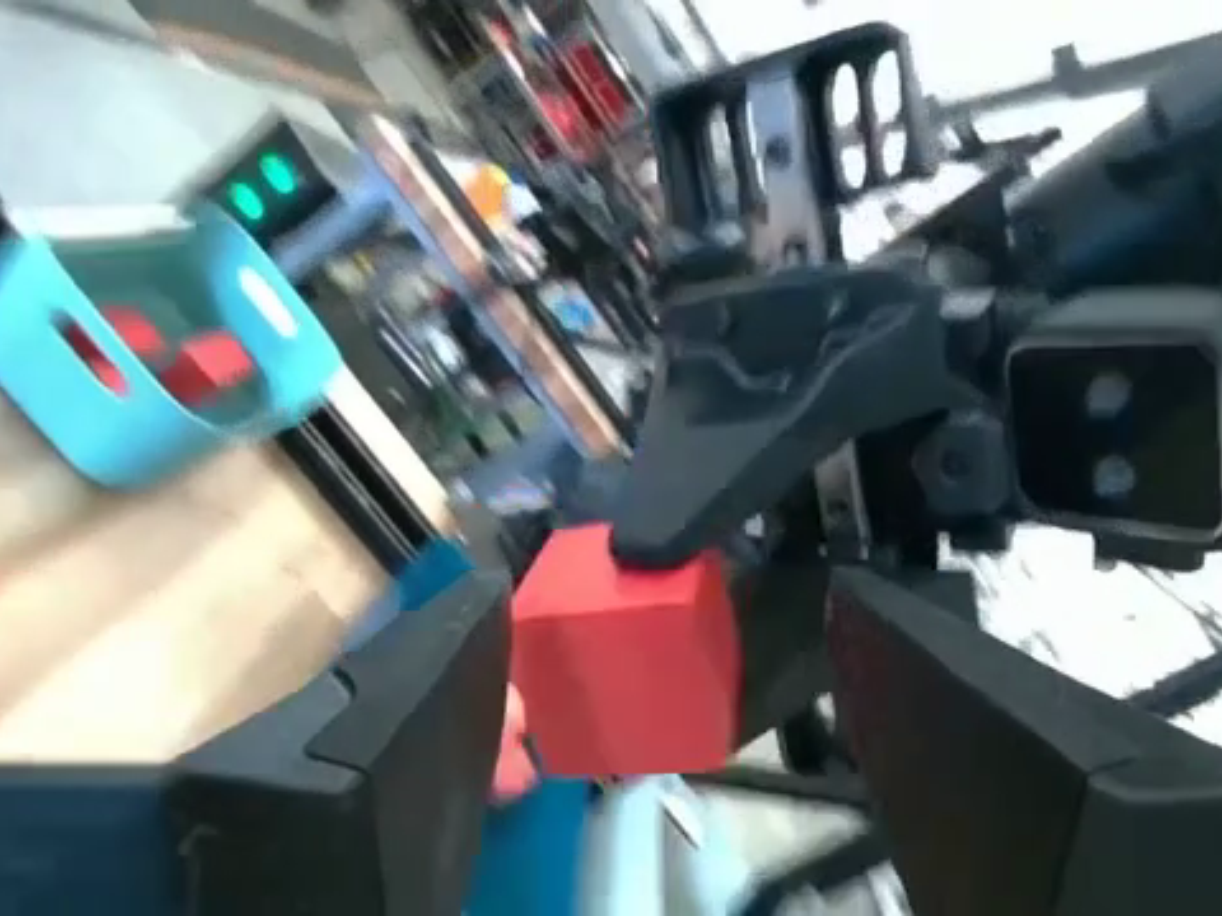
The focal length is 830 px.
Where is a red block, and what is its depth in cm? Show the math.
Position in the image: (622, 634)
Edges: (621, 572), (633, 775)
Size in pixels = √((633 − 621)² + (775 − 572)²) = 203 px
True size ≈ 3.4 cm
Depth = focal length × true size ÷ size in pixels = 830 × 3.4 ÷ 203 = 13.9 cm
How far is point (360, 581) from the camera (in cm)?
59.9
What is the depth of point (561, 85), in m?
4.940
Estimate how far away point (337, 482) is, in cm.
62.4
